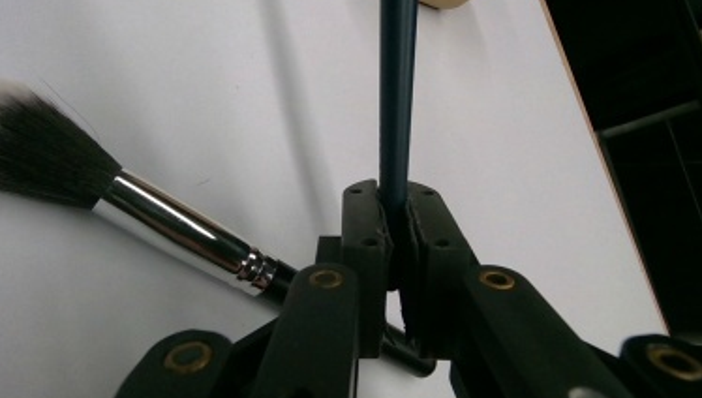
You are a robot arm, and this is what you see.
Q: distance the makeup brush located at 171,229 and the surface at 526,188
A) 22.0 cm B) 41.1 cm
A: A
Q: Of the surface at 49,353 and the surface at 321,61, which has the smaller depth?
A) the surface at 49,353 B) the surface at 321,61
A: A
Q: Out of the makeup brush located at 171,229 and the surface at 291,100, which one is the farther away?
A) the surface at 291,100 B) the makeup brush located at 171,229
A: A
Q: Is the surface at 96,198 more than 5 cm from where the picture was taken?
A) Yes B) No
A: A
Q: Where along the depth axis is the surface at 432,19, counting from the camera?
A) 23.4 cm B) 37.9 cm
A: A
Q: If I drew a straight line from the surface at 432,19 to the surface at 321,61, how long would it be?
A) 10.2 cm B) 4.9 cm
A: A
